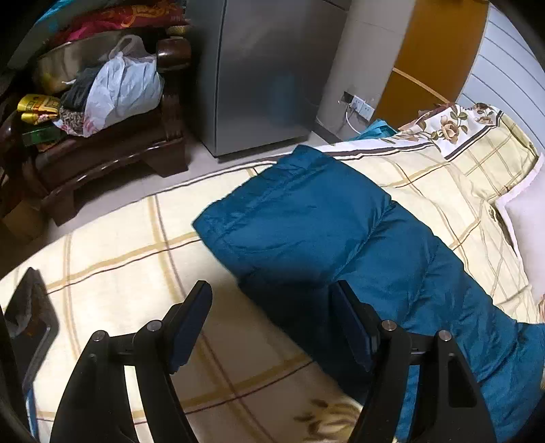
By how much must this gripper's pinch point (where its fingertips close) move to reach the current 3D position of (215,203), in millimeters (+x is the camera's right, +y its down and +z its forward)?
(-37, -51, 0)

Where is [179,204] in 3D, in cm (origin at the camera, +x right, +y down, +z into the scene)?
(-7.4, -1.9, 15.5)

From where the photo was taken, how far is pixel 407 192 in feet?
0.685

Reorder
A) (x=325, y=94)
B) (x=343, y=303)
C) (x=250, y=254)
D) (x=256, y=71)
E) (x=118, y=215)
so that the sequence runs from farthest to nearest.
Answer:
(x=325, y=94) > (x=256, y=71) > (x=118, y=215) > (x=250, y=254) > (x=343, y=303)

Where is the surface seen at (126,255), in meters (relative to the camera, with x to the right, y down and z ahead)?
(-0.104, 0.019, 0.122)

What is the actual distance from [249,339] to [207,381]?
1.43 inches

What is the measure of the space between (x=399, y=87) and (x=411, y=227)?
0.992 metres

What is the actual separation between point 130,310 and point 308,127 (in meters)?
1.133

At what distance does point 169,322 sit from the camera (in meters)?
0.074

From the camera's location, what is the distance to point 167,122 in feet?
1.875

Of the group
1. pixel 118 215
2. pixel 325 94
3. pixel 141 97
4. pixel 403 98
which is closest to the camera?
pixel 118 215

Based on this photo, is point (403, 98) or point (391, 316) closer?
point (391, 316)

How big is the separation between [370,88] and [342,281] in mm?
1178

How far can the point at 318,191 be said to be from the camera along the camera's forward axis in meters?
0.139

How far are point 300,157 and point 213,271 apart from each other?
0.107 meters

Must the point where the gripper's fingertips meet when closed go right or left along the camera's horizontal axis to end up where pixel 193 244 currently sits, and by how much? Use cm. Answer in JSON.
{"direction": "left", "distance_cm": 5.4}

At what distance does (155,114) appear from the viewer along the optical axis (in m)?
0.530

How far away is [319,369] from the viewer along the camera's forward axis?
103 mm

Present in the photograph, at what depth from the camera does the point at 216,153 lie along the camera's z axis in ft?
2.652

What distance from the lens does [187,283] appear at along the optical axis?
0.121 metres

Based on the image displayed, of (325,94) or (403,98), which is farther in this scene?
(325,94)

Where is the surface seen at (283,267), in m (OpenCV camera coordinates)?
(0.006, 0.021, 0.113)

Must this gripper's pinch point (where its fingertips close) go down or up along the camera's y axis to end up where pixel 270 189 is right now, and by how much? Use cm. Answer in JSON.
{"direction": "up", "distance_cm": 6.0}

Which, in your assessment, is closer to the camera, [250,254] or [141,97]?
[250,254]

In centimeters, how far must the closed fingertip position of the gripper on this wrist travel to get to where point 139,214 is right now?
11.6

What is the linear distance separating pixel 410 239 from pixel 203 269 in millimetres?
148

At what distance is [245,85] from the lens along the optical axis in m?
0.627
